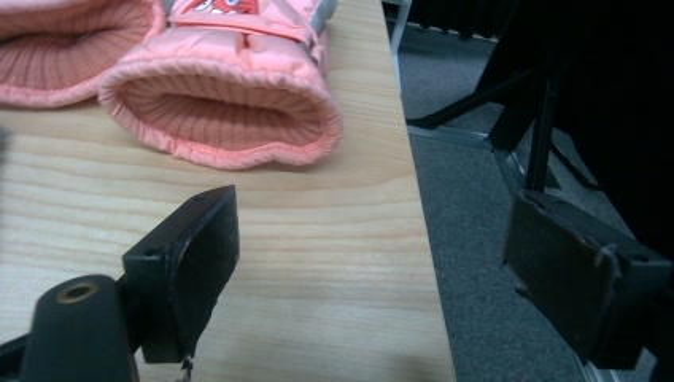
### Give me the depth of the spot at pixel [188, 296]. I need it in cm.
6.6cm or so.

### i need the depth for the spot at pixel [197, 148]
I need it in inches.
6.4in.

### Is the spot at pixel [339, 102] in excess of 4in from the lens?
Yes

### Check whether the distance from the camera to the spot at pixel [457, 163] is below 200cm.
Yes

